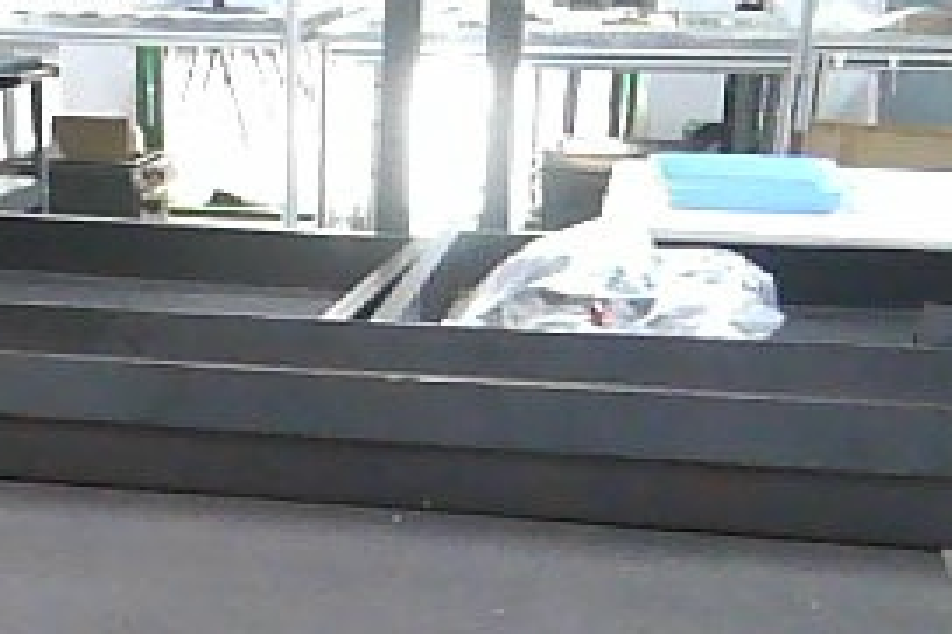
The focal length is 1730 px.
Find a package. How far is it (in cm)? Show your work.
Location: (596, 274)
Opposite edges: (494, 269), (773, 284)
Span in the image = sqrt((773 - 494)^2 + (284 - 269)^2) = 279 px
Real span: about 27.4 cm
Depth = focal length * real span / span in the image = 1730 * 27.4 / 279 = 169.9 cm
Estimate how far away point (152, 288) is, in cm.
182.5
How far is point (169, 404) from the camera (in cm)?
100.1
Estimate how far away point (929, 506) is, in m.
0.926
